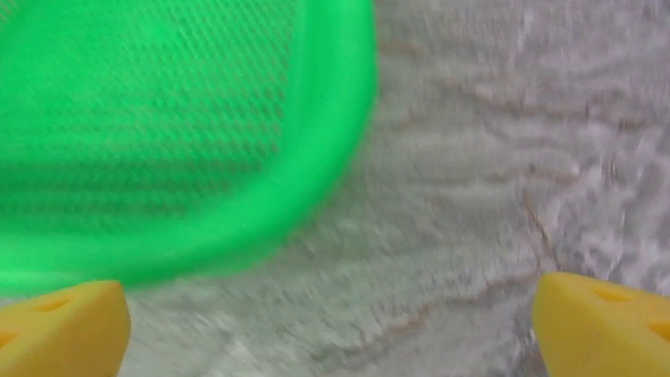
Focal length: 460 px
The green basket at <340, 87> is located 6.8 centimetres from the end effector's fingertips.
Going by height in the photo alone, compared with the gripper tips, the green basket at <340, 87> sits higher.
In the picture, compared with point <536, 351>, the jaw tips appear higher.
